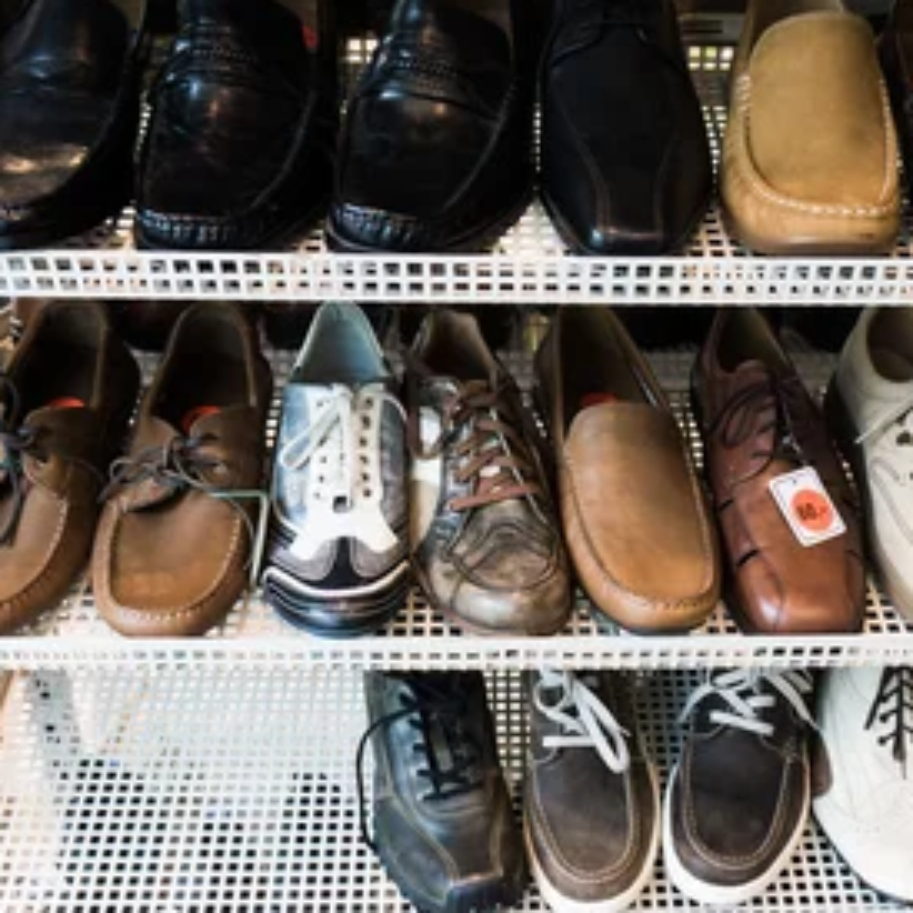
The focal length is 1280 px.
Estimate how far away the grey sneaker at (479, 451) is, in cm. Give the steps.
Edge pixels: (436, 309), (508, 636)
Real size parallel to the image plane ≈ 28.3 cm
Apparent size = √((508 − 436)² + (636 − 309)²) = 335 px
Distance = focal length × real size / apparent size = 1280 × 28.3 / 335 = 108.1 cm
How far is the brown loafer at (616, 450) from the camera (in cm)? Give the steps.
Edge pixels: (573, 306), (668, 634)
Real size parallel to the image plane ≈ 29.5 cm
Apparent size = √((668 − 573)² + (634 − 306)²) = 341 px
Distance = focal length × real size / apparent size = 1280 × 29.5 / 341 = 110.7 cm
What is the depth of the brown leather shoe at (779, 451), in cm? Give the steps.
Edge pixels: (744, 307), (809, 634)
Real size parallel to the image plane ≈ 29.5 cm
Apparent size = √((809 − 744)² + (634 − 307)²) = 333 px
Distance = focal length × real size / apparent size = 1280 × 29.5 / 333 = 113.4 cm
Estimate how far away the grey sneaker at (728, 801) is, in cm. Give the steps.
Edge pixels: (742, 669), (734, 904)
Real size parallel to the image plane ≈ 23.1 cm
Apparent size = √((742 − 734)² + (904 − 669)²) = 235 px
Distance = focal length × real size / apparent size = 1280 × 23.1 / 235 = 125.8 cm
